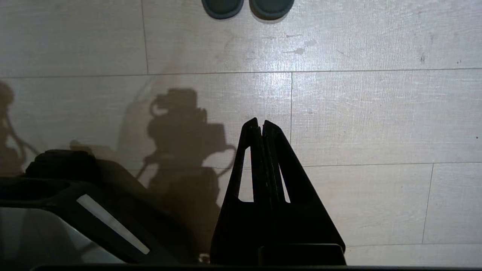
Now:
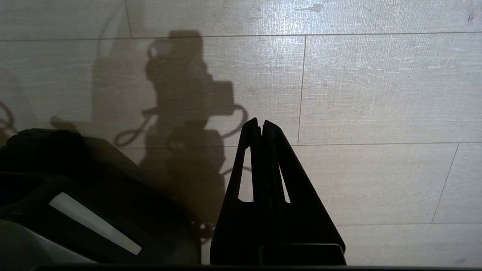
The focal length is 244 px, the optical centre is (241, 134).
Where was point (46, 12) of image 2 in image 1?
[80, 54]
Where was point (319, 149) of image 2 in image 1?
[309, 170]
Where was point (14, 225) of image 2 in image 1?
[49, 215]
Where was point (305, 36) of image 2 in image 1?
[292, 72]
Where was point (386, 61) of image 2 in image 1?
[360, 93]
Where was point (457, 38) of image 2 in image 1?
[415, 74]
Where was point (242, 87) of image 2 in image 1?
[239, 115]
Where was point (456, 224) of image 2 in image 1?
[445, 244]
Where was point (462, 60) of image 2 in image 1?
[423, 91]
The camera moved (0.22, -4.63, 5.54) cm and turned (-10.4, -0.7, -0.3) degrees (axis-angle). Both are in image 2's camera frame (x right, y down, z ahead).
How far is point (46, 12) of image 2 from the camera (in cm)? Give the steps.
In image 1: (80, 54)
Lens distortion: small
Without the rotation = (80, 54) rotated by (10.4, 0.7, 0.3) degrees = (72, 1)
Disparity in x = 72 - 46 = 26 px
Pixels from centre = 72 - 241 = -169 px
Depth = (focal length · move right - pixels from centre · move ahead) / disparity = (244 · 0.22 - (-169) · 5.54) / 26 = (53.68 - (-936.26)) / 26 = 989.94 / 26 = 38.1 cm
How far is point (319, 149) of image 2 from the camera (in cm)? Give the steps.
In image 1: (309, 170)
Lens distortion: small
Without the rotation = (309, 170) rotated by (10.4, 0.7, 0.3) degrees = (311, 126)
Disparity in y = 126 - 149 = -23 px
Pixels from centre = 126 - 134 = -8 px
Depth = (focal length · move down - pixels from centre · move ahead) / disparity = (244 · (-4.63) - (-8) · 5.54) / (-23) = (-1129.72 - (-44.32)) / (-23) = -1085.4 / (-23) = 47.2 cm
